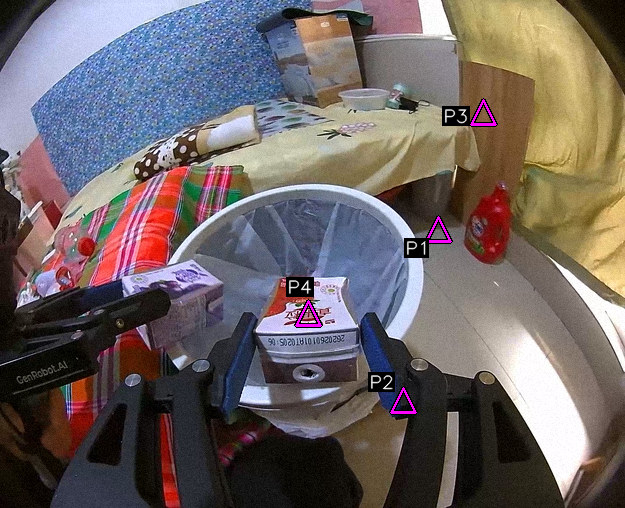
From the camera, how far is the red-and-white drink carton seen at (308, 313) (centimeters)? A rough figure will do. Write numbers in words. Twelve centimetres
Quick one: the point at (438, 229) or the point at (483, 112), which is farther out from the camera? The point at (438, 229)
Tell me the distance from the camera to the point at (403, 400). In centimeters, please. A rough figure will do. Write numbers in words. Six centimetres
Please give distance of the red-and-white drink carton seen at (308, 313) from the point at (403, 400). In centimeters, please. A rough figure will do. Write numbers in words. Seven centimetres
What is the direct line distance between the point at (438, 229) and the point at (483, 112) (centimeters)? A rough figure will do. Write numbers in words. Fifty-three centimetres
